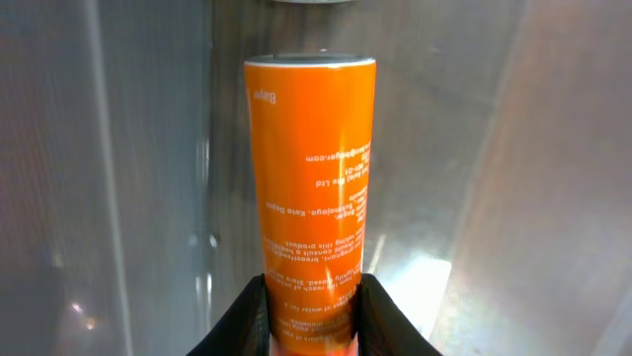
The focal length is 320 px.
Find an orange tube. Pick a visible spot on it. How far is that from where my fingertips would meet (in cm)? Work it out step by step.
Where the fingertips would meet: at (314, 292), depth ≈ 9.5 cm
Orange tube: at (308, 89), depth ≈ 6.3 cm
Ahead = object depth - fingertip depth = 6.3 - 9.5 = -3.2 cm
Right of the fingertips ≈ -0.1 cm
Down from the fingertips ≈ -5.1 cm
Distance = √(ahead² + right² + down²) = √((-3.2)² + (-0.1)² + (-5.1)²) = 6.0 cm
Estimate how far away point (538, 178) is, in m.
0.15
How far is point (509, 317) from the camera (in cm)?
17.8
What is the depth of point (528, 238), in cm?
15.9
